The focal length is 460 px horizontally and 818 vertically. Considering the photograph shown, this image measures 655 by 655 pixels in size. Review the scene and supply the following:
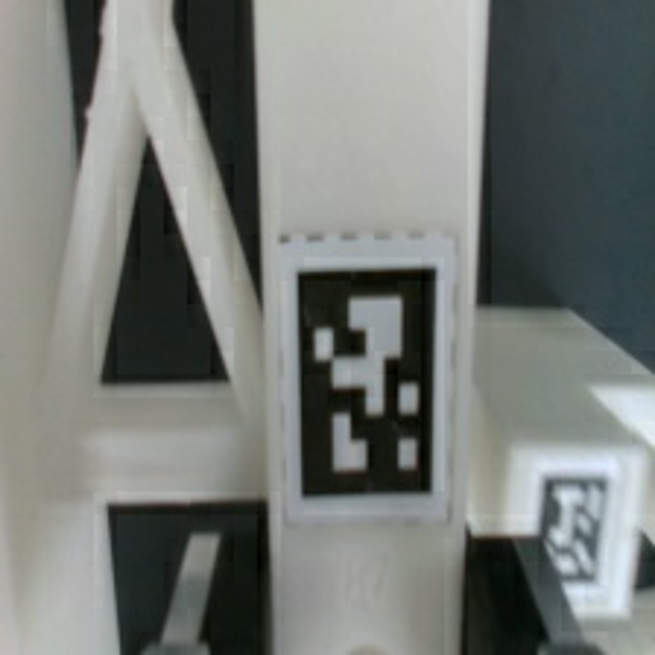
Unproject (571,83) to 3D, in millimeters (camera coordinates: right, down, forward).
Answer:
(109, -61, 211)

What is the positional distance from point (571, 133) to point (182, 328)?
188mm

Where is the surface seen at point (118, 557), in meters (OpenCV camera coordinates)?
(-0.107, 0.066, 0.233)

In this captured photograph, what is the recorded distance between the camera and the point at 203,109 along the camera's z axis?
0.201 metres

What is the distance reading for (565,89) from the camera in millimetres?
211

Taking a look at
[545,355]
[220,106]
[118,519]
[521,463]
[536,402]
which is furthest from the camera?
[118,519]

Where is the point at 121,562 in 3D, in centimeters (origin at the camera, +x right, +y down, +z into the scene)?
(-10.7, 6.8, 23.4)

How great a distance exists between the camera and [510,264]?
0.221 metres

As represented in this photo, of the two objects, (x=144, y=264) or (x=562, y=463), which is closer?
(x=562, y=463)

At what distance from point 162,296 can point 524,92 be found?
0.175 meters

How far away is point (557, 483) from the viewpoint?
0.424 ft

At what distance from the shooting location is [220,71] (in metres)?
0.200

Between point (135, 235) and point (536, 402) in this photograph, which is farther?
point (135, 235)

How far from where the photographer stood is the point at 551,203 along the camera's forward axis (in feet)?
0.715

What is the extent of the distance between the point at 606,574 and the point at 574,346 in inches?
2.68

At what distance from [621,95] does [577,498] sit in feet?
0.443

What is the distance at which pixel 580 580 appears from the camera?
133 millimetres

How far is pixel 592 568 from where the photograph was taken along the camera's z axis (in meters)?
0.133

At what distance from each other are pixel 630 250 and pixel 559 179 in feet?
0.135

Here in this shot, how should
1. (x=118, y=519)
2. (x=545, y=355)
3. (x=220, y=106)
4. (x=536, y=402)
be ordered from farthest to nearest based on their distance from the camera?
(x=118, y=519) > (x=220, y=106) > (x=545, y=355) > (x=536, y=402)

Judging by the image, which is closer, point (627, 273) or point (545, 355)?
point (545, 355)

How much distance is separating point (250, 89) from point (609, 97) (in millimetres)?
163

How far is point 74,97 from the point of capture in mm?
197
